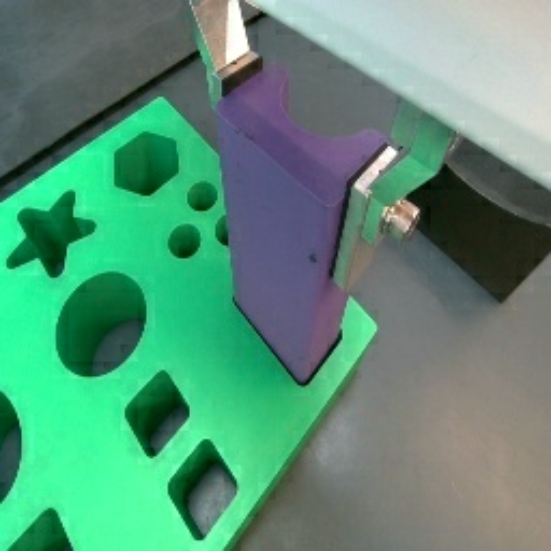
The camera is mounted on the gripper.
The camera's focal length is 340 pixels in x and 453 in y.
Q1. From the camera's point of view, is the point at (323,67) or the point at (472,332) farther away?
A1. the point at (323,67)

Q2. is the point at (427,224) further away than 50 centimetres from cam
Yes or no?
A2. no

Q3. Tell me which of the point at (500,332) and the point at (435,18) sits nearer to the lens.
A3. the point at (435,18)

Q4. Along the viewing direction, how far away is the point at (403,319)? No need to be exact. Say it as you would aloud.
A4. twenty-six centimetres

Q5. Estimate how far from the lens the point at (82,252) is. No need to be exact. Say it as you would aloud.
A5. twenty-two centimetres

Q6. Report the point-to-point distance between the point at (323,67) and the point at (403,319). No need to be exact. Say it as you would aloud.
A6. twenty-five centimetres

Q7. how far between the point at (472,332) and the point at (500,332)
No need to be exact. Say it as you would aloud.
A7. two centimetres

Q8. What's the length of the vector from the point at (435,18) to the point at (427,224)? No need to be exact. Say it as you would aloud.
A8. twenty-five centimetres

